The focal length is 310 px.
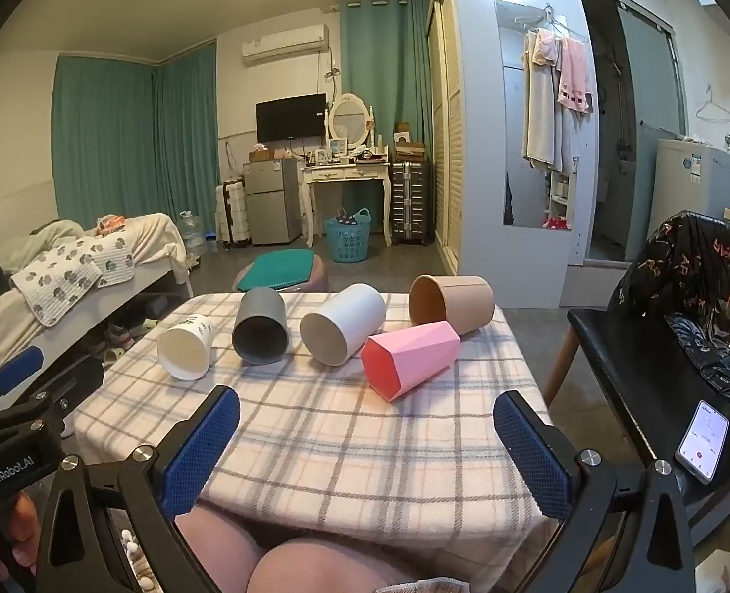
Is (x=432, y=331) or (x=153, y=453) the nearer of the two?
(x=153, y=453)

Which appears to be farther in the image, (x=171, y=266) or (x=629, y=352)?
(x=171, y=266)

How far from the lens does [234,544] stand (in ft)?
0.574

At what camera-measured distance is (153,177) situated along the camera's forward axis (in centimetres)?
289.9

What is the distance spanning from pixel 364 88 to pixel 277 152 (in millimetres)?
1058

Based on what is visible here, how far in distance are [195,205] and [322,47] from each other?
229.3 cm

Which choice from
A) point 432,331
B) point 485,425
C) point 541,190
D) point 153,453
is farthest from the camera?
point 541,190

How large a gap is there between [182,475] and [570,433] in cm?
106.1

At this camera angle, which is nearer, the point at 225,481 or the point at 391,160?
the point at 225,481

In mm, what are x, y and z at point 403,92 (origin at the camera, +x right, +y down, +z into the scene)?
(351, -1898, 2373)

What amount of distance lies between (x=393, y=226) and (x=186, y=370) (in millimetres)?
2380

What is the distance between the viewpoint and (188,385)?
1.070ft

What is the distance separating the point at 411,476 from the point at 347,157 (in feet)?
8.630

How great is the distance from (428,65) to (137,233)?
105.82 inches

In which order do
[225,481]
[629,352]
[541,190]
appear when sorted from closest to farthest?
[225,481], [629,352], [541,190]

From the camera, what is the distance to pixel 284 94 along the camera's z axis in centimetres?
249.3

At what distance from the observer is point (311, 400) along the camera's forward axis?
0.307 meters

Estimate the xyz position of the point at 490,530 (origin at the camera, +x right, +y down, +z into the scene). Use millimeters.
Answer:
(92, 172, 162)

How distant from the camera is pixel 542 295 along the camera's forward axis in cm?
144.9

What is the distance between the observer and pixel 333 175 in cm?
241.8

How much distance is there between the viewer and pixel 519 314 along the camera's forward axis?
1.465 metres

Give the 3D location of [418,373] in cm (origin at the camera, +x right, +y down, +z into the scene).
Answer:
(5.2, 7.6, 29.2)

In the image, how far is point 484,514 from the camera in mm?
173
